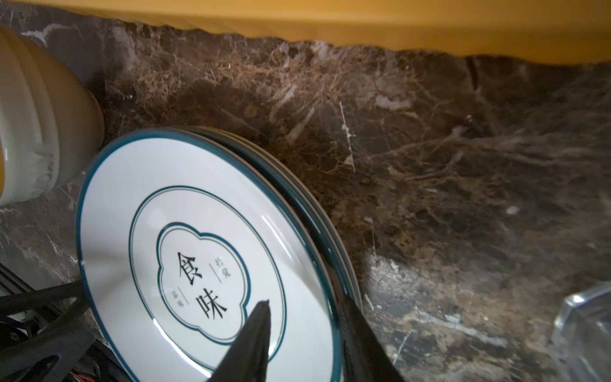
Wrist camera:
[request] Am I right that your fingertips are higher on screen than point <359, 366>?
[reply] yes
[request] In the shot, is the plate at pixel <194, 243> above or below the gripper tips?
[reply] above
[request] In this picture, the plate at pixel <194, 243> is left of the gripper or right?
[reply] left
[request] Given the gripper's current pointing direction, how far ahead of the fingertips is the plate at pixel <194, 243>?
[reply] 4.8 centimetres
